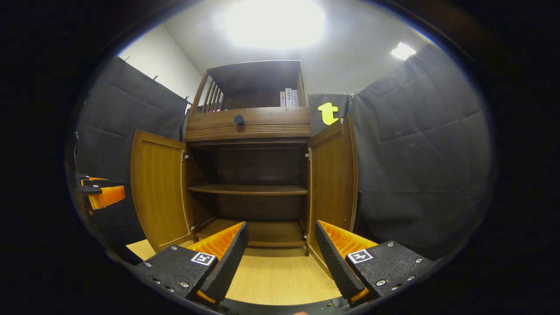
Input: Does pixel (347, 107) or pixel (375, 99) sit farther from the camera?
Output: pixel (347, 107)
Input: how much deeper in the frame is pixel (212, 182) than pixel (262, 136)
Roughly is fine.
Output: 10 in
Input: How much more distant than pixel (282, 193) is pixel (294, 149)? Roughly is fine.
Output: 13 in
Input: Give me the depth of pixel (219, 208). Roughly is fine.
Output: 33 in
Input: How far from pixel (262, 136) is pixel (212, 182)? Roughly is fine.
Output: 20 in
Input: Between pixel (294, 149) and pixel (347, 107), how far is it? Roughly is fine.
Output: 38 in
